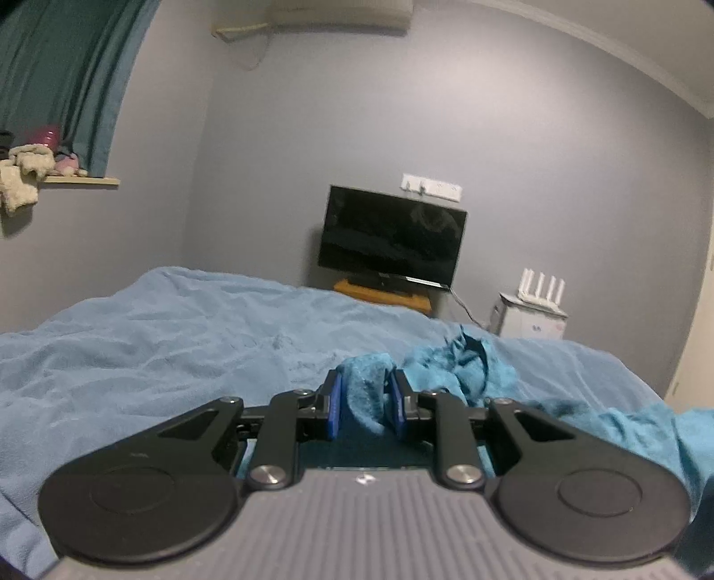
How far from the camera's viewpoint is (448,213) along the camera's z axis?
1.667 m

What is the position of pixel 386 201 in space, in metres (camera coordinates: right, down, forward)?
(0.127, -0.505, 1.694)

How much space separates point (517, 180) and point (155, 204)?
2196mm

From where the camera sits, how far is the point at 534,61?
152.9 cm

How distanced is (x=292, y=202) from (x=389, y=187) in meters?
0.591

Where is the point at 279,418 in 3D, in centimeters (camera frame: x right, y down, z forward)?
(-2.3, 3.3, 8.7)

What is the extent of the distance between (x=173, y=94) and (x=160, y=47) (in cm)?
35.0

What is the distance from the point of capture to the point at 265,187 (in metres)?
1.952

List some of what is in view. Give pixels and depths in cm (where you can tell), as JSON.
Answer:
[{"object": "black flat-screen television", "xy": [393, 241], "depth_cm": 174.6}, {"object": "light blue blanket-covered bed", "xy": [179, 338], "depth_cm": 60.6}, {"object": "white four-antenna router", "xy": [541, 285], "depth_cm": 176.3}, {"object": "cluttered shelf", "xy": [82, 181]}]

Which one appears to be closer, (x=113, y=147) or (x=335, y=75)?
(x=113, y=147)

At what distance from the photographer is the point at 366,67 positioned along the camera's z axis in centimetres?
172.9

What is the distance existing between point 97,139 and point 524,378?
2.096 m

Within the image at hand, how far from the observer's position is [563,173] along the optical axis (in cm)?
164.1

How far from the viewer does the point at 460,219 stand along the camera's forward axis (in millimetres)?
1666

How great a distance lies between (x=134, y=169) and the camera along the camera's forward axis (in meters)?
1.489

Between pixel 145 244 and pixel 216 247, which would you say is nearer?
pixel 145 244

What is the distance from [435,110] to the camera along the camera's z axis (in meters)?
1.720
